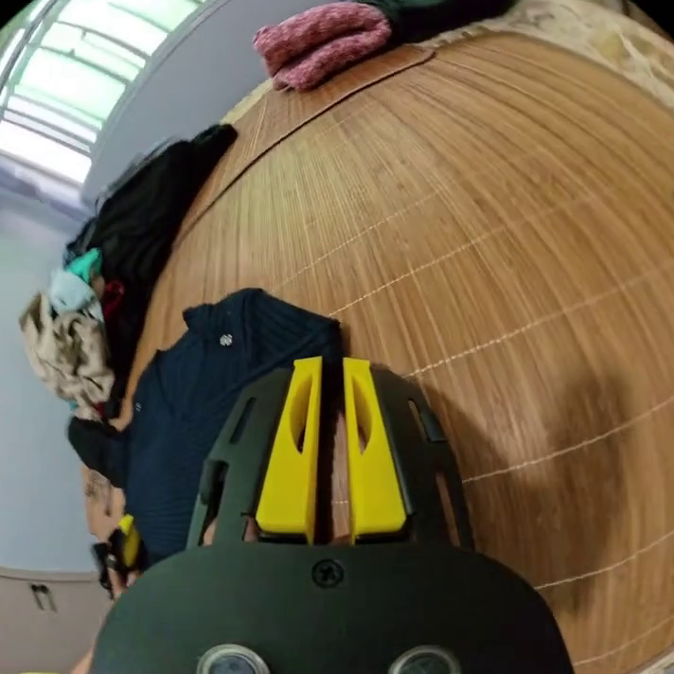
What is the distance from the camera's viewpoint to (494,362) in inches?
4.98

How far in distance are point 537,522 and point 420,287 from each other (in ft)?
0.50

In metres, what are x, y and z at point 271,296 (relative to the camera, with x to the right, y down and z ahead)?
(-0.061, -0.038, 0.242)

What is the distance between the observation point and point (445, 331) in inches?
5.85

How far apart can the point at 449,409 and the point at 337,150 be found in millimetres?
314

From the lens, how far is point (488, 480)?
10.7 centimetres

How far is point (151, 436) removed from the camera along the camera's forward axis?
12.42 inches

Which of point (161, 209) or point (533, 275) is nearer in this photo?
point (533, 275)

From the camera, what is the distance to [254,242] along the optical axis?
0.31m

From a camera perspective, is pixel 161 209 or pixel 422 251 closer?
pixel 422 251

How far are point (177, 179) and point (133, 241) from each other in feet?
0.64

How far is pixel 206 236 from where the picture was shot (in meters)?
0.43

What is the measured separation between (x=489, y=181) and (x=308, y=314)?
0.18 metres

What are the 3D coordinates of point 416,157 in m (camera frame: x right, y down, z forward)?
(0.072, -0.168, 0.211)

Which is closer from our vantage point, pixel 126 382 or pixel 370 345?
pixel 370 345

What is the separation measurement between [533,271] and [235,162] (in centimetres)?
60.3

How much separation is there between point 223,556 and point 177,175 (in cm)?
79.5

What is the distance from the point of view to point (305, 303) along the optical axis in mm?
224

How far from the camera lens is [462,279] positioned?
0.15 meters

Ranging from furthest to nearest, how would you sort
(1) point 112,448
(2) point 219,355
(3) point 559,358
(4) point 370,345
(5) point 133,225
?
(5) point 133,225 > (1) point 112,448 > (2) point 219,355 > (4) point 370,345 > (3) point 559,358

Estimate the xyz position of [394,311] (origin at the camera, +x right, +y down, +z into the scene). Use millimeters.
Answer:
(38, -17, 173)

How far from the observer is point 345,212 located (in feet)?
0.77

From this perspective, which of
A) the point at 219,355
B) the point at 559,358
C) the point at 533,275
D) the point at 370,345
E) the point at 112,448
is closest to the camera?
the point at 559,358
